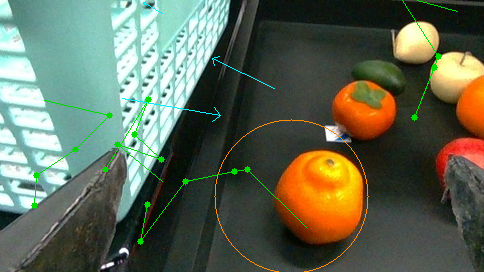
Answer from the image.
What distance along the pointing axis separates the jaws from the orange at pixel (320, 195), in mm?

216 millimeters

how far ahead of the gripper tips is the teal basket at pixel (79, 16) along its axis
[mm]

75 millimeters

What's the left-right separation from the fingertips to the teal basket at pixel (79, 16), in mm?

left: 77 millimeters

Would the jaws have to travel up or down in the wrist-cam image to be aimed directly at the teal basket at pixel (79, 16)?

up

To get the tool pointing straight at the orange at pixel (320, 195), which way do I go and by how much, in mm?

right: 64 millimeters, down: 235 millimeters

